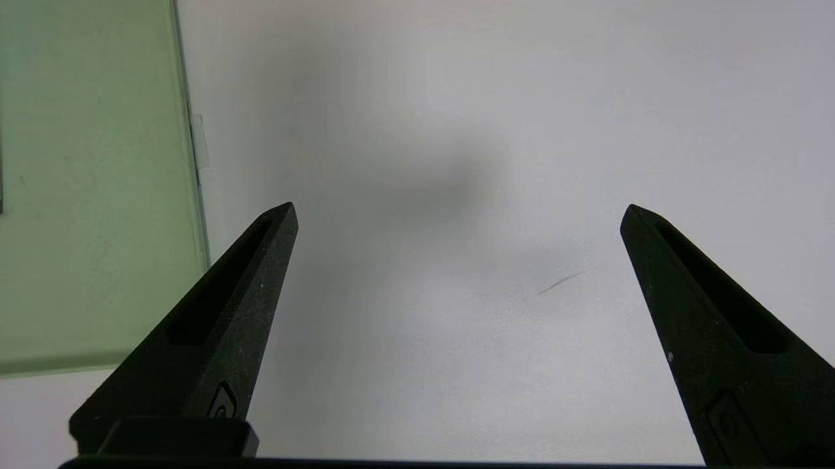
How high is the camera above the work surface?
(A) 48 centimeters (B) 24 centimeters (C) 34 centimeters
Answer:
B
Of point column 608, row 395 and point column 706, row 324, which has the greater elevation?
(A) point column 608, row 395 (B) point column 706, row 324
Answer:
B
